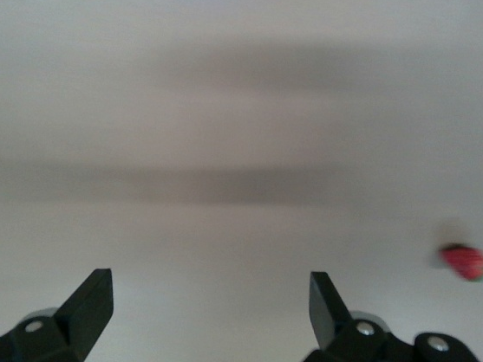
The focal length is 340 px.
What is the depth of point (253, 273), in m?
0.318
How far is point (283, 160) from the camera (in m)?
0.273
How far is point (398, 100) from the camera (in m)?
0.259
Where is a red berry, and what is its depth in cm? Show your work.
Position in the image: (464, 262)
Endpoints: (453, 272), (474, 248)
Size in the image = √((474 - 453)² + (272 - 248)²) = 32 px
Actual size ≈ 3.0 cm
Depth = focal length × actual size / size in the image = 340 × 3.0 / 32 = 31.9 cm
